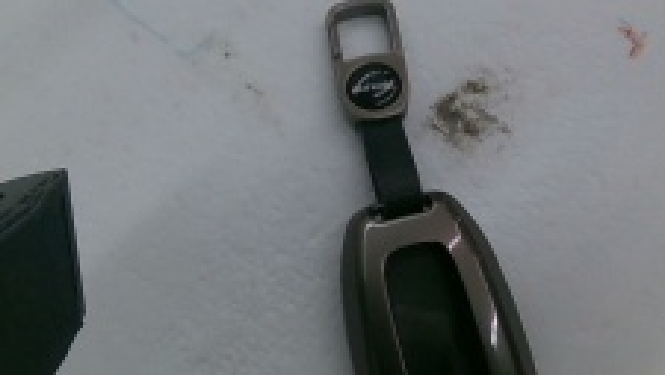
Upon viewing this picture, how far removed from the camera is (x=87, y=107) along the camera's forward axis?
0.652 feet

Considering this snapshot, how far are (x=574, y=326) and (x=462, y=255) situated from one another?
38 mm

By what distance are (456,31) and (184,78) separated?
0.086 meters

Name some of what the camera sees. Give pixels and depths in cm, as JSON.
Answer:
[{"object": "small metal clasp", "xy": [365, 66], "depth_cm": 18.7}, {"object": "short black strap", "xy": [394, 163], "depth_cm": 17.5}]

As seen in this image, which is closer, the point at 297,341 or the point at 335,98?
the point at 297,341

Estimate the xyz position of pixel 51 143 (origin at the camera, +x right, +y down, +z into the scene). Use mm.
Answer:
(-87, -14, 196)

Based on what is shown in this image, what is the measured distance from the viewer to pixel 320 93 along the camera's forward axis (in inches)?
7.62

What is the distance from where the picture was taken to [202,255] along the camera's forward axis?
18.1cm

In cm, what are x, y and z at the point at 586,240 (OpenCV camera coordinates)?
(6.8, 1.4, 17.5)

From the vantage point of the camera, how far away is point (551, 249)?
0.574ft

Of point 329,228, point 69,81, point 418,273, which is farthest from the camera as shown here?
point 69,81

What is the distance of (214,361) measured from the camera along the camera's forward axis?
173mm

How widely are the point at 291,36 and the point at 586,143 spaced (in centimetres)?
9.4

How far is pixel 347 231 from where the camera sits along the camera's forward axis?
0.554ft

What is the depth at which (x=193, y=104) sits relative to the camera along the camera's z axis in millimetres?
196

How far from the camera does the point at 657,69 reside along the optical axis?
0.615 ft

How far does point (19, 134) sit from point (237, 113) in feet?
0.228
